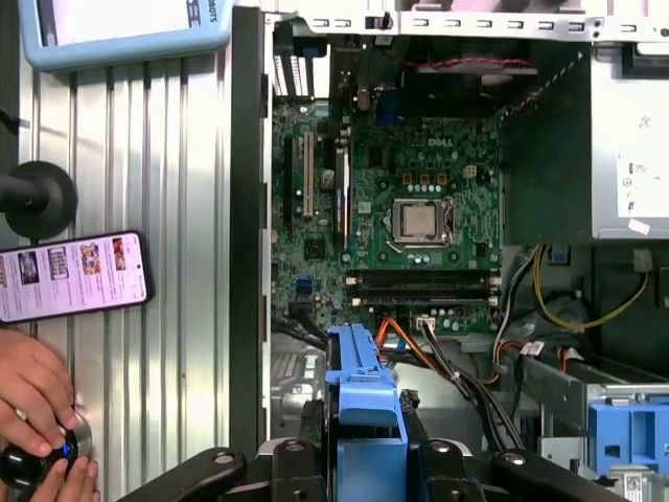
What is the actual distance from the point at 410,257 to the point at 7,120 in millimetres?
454

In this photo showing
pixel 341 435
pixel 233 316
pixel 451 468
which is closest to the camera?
pixel 451 468

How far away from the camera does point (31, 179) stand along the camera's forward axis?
0.43 metres

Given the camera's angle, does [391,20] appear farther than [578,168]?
No

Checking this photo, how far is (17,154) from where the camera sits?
443 millimetres

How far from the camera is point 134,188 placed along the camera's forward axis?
1.458 ft

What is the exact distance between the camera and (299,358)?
404 mm

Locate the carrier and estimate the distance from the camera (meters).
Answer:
[361, 386], 0.127 meters

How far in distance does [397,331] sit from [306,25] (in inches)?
10.52

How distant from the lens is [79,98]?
447mm

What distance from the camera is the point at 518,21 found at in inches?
11.13

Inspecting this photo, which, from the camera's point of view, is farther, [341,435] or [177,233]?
[177,233]

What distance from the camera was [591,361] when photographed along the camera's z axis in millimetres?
382

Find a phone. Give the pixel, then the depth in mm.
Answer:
(68, 274), 430 mm

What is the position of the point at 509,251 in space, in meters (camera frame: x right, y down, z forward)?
(0.191, -0.005, 0.450)

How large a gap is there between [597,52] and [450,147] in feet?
0.52

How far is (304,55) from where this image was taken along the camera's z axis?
0.31 meters

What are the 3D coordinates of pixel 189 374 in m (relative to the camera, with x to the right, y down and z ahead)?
(-0.156, 0.128, 0.444)

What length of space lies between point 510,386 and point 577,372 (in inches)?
2.48
